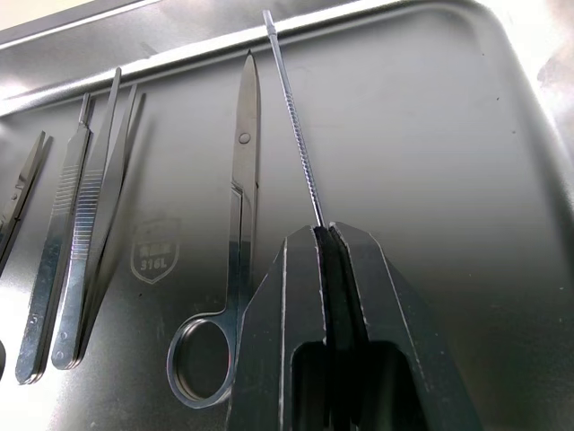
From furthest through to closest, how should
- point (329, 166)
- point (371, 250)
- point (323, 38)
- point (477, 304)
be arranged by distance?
point (323, 38)
point (329, 166)
point (477, 304)
point (371, 250)

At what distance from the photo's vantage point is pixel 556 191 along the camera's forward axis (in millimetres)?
104

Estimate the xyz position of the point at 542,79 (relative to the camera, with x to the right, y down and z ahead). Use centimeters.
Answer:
(8.5, -4.4, 11.5)

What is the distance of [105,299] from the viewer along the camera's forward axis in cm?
12.3

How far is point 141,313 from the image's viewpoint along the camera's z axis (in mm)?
116

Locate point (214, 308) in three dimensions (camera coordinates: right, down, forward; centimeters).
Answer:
(-2.3, 3.0, 10.9)

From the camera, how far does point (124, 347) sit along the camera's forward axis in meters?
0.113

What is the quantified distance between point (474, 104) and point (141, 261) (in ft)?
0.431

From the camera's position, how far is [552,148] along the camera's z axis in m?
0.108

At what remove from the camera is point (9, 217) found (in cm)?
15.0

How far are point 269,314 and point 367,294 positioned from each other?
0.060 feet

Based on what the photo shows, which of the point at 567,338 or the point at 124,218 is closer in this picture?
the point at 567,338

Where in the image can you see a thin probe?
(291, 118)

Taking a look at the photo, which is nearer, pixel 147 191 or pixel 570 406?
pixel 570 406

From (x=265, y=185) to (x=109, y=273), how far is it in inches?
2.56

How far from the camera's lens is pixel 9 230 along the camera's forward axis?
148mm

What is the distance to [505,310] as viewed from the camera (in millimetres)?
95

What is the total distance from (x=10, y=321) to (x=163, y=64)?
0.127 metres
